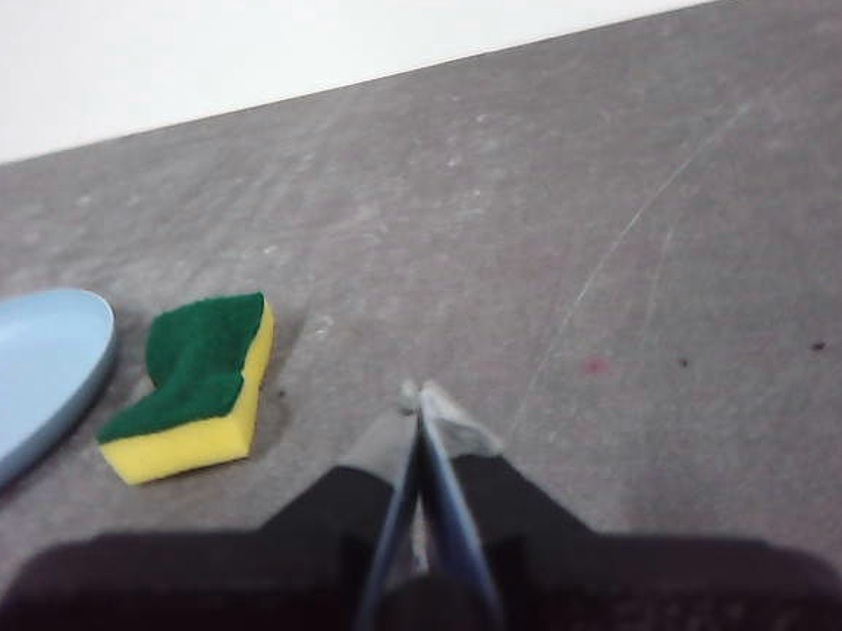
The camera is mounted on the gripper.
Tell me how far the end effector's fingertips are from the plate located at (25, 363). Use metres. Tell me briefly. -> About 0.401 m.
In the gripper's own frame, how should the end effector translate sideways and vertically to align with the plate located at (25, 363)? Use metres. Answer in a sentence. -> You'd move 0.259 m to the left and 0.139 m down.
